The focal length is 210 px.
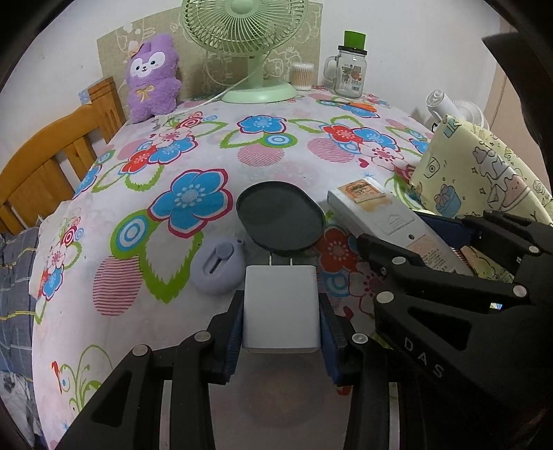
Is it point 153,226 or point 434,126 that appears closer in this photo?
point 153,226

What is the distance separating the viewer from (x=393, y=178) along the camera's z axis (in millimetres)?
211

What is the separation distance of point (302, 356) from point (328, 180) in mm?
160

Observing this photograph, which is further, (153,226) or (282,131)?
(282,131)

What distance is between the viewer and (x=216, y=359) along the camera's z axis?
68 mm

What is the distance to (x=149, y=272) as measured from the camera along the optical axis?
5.46 inches

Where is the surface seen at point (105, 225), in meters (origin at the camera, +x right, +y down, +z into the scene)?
(-0.182, -0.017, 0.167)

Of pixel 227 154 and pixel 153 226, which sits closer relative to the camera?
pixel 153 226

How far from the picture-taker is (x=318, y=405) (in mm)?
91

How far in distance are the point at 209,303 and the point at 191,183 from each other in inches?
5.16

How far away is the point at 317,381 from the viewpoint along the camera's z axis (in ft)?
0.33

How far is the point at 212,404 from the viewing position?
0.09m

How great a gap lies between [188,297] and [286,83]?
503 millimetres

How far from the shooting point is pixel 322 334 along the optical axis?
0.303 feet

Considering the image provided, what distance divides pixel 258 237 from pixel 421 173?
0.17 meters

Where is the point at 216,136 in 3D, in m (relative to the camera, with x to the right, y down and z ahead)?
(-0.088, -0.147, 0.264)

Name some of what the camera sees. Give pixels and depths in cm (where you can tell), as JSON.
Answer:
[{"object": "wooden chair", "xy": [45, 166]}, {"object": "lilac rounded gadget", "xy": [217, 264], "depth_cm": 13.5}, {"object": "green fan", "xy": [249, 45]}, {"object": "purple plush", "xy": [152, 78]}, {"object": "white cube-shaped charger", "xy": [280, 306], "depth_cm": 10.1}, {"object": "dark oval mirror", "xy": [280, 216]}]

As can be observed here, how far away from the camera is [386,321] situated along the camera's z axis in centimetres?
6.7
